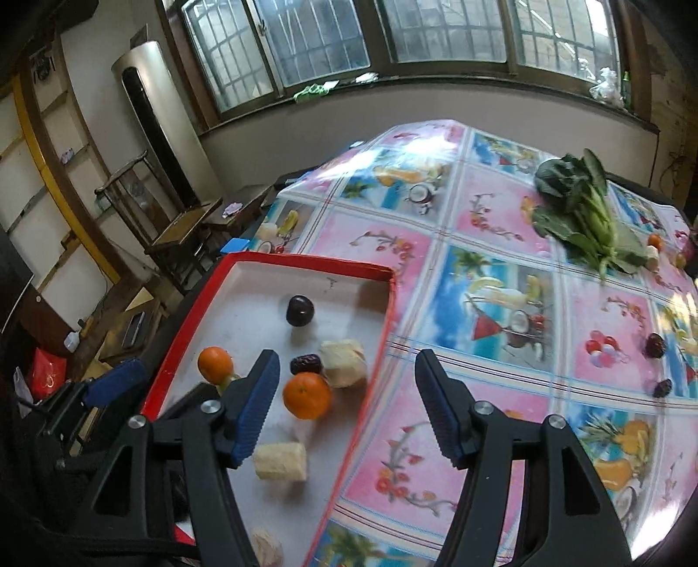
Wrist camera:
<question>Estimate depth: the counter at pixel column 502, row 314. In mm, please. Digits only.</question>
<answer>207</answer>
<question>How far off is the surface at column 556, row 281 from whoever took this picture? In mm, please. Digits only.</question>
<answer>210</answer>
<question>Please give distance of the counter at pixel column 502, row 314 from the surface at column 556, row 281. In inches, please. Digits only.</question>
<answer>3.2</answer>
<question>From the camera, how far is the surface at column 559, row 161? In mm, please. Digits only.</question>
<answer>270</answer>
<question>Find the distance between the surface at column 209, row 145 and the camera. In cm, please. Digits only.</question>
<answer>148.6</answer>
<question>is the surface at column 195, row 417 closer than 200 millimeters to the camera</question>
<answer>yes</answer>
